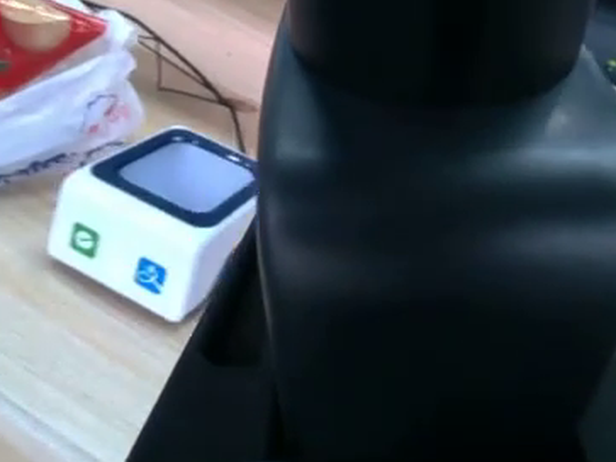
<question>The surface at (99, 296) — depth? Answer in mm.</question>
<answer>About 316 mm.</answer>
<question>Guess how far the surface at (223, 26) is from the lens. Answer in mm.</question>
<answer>Maybe 661 mm.</answer>
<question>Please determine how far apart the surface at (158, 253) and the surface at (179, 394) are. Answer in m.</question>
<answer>Roughly 0.228 m in a straight line.</answer>
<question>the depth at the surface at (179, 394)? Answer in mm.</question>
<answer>The camera is 77 mm from the surface at (179, 394).</answer>
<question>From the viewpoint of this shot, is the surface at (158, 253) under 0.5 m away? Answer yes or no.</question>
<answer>yes</answer>
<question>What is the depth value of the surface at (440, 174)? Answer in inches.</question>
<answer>The surface at (440, 174) sits about 2.0 in away.</answer>
